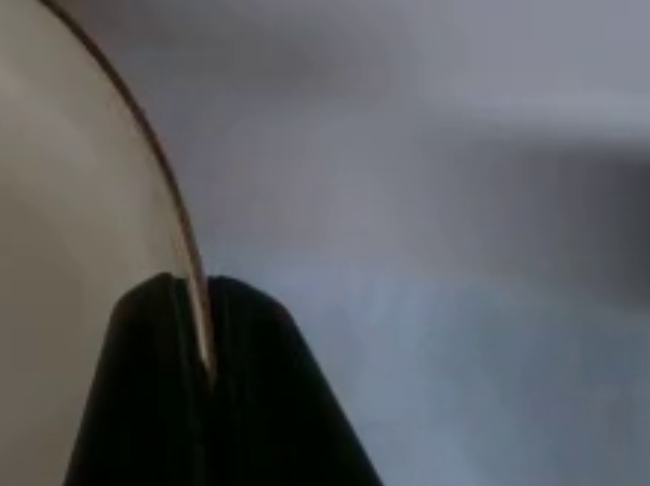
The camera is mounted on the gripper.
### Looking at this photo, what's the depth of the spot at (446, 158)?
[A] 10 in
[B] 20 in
[B]

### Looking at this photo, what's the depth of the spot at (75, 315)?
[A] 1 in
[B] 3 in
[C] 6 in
[C]

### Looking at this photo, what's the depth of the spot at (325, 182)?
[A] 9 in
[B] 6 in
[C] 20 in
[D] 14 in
[C]

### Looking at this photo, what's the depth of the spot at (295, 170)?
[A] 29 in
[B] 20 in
[B]

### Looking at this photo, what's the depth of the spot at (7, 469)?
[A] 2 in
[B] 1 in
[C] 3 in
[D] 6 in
[D]

